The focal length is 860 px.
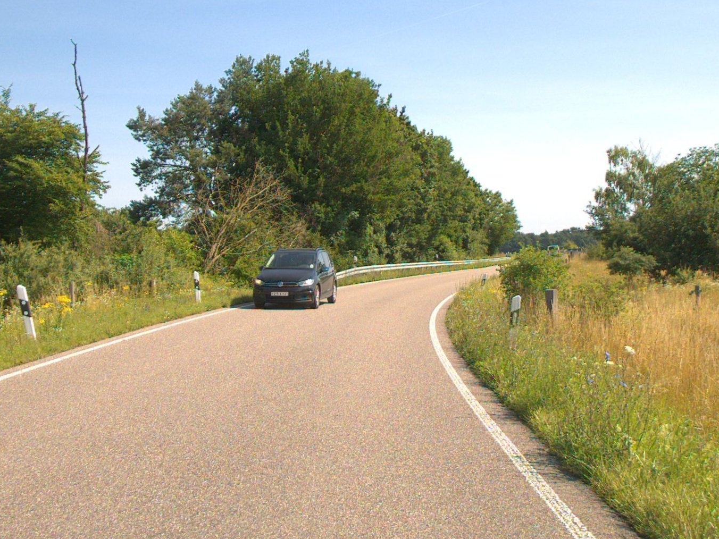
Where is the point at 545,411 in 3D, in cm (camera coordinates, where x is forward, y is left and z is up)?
(789, -169, -123)

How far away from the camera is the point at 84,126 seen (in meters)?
30.0

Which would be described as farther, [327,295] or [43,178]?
[43,178]

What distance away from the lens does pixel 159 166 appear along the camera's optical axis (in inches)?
1923

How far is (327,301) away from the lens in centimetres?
2688

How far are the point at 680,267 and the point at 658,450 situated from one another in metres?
43.2

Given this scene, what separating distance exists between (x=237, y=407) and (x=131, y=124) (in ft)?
145

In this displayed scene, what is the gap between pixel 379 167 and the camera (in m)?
49.1

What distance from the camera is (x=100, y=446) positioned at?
658 cm

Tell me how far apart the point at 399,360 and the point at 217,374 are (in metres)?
3.08

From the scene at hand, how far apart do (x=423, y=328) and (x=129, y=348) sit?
6765 millimetres

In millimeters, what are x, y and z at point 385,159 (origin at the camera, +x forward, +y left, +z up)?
(49601, -1487, 6071)

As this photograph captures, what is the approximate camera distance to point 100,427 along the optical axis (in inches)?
288

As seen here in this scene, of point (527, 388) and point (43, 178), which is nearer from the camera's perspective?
point (527, 388)

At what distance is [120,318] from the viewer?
1801 cm

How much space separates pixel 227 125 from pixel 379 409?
1871 inches

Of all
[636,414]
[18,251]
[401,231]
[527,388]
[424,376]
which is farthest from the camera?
[401,231]

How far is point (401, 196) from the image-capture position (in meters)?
51.8

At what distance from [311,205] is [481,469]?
43.2 m

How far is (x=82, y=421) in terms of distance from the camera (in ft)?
24.6

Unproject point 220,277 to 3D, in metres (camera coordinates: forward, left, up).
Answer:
(33.46, 5.45, -0.31)

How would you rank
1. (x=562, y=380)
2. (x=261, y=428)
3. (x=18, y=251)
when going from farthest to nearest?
(x=18, y=251) > (x=562, y=380) > (x=261, y=428)

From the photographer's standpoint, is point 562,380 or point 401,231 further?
point 401,231
